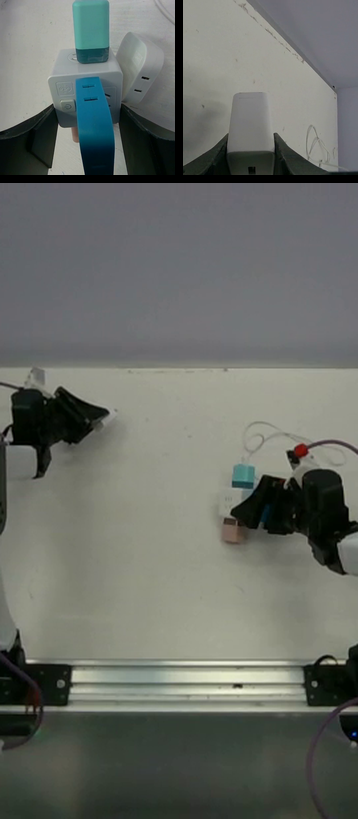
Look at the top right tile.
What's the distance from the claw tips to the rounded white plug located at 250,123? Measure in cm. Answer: 3.6 centimeters from the fingertips.
